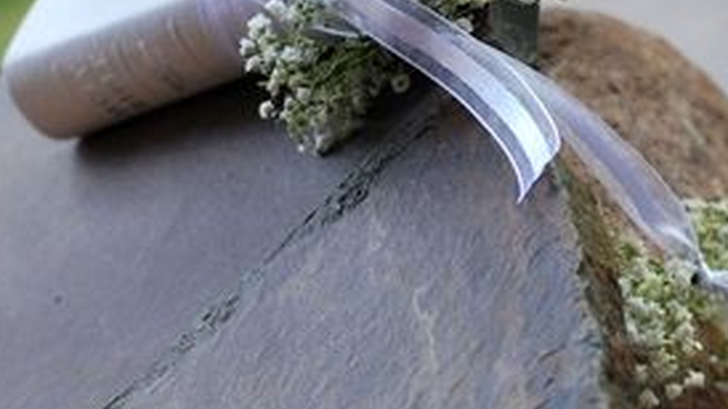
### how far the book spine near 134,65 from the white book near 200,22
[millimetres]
Approximately 25 mm.

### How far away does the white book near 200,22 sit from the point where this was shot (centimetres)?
Approximately 68.5 cm.

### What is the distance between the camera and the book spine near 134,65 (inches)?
Approximately 27.5 in.

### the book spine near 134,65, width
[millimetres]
Approximately 23 mm.

